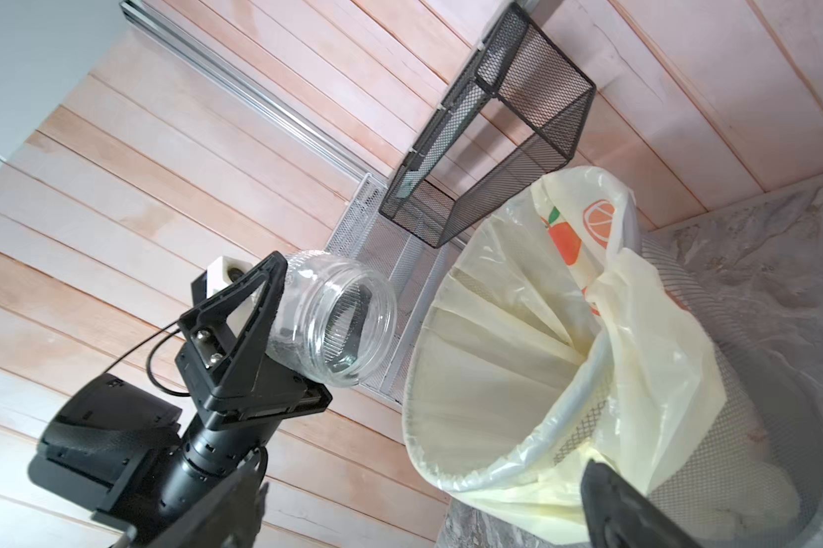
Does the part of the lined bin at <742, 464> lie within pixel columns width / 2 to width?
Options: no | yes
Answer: yes
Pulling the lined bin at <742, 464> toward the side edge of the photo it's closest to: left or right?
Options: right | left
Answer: right
